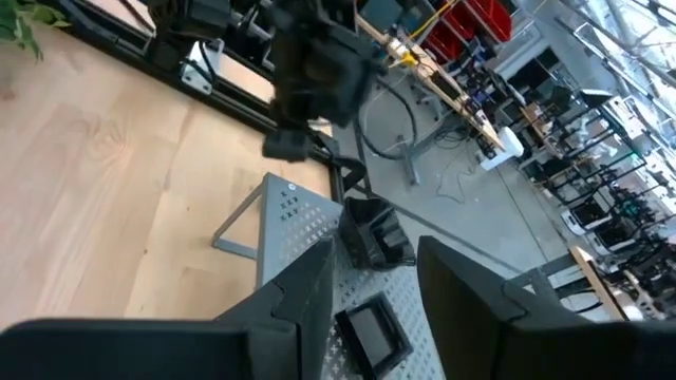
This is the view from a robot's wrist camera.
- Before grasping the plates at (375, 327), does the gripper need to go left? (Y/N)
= N
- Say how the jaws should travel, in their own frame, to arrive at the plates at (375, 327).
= right: 0.024 m / down: 0.177 m / forward: 0.162 m
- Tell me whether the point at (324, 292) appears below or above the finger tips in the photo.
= below
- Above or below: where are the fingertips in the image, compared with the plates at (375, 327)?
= above
